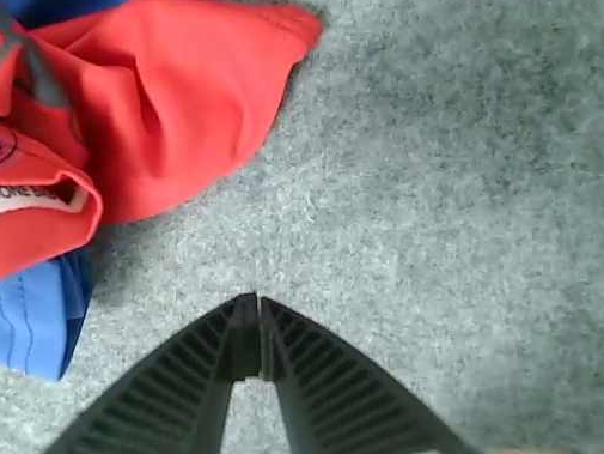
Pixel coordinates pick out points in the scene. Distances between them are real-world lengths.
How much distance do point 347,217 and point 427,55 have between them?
0.062 m

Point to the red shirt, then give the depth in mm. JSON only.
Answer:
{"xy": [174, 107], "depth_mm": 173}

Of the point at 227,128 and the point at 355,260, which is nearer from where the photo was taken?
the point at 227,128

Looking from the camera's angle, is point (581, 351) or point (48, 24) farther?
point (581, 351)

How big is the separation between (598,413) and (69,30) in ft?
0.765

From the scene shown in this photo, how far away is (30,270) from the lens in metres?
0.140

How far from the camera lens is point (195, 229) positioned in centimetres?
20.4

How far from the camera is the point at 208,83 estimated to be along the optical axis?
0.573 ft

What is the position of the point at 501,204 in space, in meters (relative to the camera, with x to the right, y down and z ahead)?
(0.071, -0.008, 0.194)

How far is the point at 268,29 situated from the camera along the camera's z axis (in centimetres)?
16.6

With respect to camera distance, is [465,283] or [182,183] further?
[465,283]

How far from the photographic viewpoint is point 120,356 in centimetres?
22.0

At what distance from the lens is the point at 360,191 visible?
19.6 cm

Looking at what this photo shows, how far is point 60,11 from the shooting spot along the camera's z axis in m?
0.180

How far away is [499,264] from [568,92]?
0.063 meters

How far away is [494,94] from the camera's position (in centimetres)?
18.6

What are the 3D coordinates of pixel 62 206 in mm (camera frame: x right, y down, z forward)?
(-68, -6, 153)

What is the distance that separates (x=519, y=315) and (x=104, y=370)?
6.48 inches
